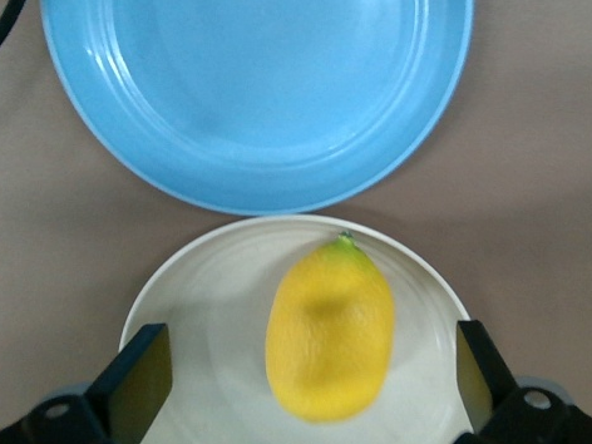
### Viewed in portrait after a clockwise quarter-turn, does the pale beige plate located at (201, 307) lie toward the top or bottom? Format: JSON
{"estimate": "top"}

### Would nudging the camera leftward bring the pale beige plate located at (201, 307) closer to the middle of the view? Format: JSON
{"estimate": "yes"}

